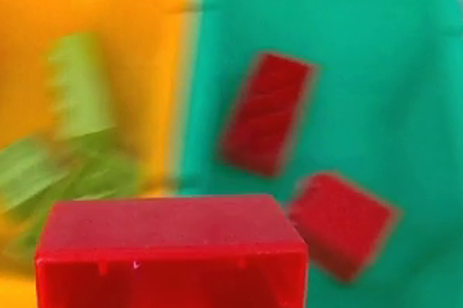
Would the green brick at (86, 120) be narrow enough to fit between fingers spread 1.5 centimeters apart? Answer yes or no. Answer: no
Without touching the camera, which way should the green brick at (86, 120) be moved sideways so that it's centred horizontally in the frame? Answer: right
